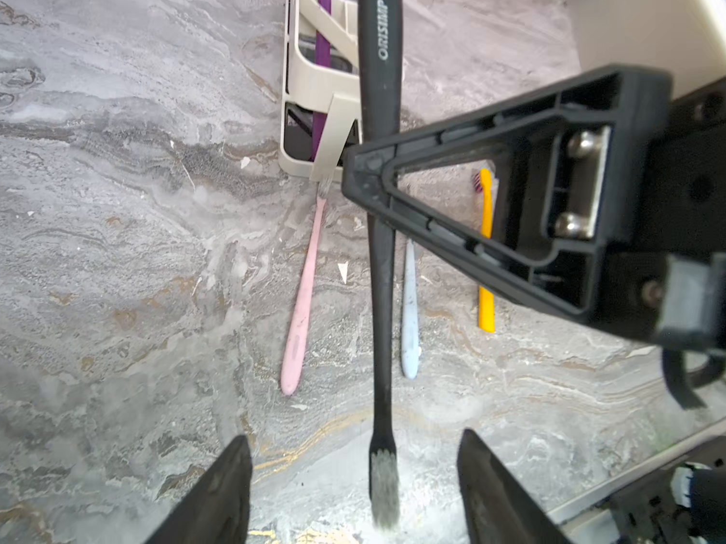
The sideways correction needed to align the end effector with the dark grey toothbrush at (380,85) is 0.008 meters to the right.
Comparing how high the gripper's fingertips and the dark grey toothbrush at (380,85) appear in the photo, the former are lower.
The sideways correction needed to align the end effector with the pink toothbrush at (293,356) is 0.046 meters to the left.
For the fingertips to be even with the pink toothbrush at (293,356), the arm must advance 0.128 meters.
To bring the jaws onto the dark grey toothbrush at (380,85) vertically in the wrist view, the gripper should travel 0.088 meters up.
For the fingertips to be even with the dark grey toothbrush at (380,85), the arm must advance 0.050 meters.
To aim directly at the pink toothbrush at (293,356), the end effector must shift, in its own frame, down.
